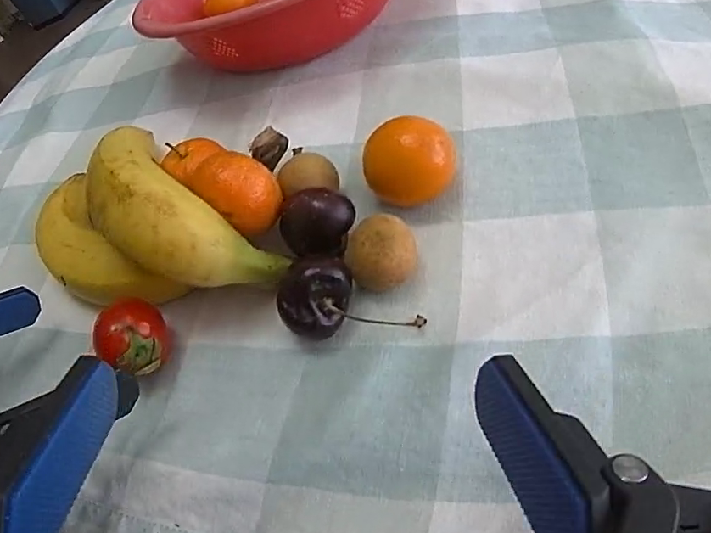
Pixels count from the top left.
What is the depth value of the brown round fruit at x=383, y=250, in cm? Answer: Approximately 17.7 centimetres
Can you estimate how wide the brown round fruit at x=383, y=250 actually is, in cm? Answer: Approximately 2.5 centimetres
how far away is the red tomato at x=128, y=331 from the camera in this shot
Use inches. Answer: Approximately 7.4 inches
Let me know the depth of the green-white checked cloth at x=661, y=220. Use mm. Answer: Approximately 161 millimetres
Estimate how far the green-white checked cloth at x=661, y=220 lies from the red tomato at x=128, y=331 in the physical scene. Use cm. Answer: Approximately 20.8 centimetres
